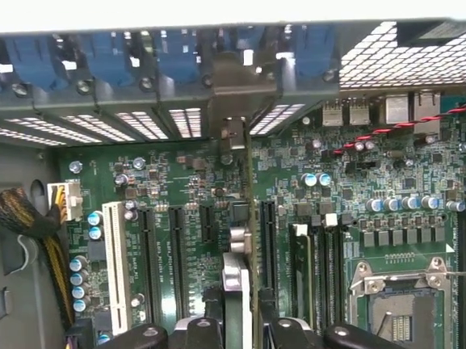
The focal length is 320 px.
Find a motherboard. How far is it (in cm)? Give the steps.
Location: (356, 228)
Endpoints: (69, 252), (458, 239)
Size in pixels = sqrt((458 - 69)^2 + (252 - 239)^2) = 389 px
Actual size ≈ 27.5 cm
Depth = focal length * actual size / size in pixels = 320 * 27.5 / 389 = 22.6 cm
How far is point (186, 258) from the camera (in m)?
0.216
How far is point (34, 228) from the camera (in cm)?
14.9
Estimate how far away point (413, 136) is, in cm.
22.1
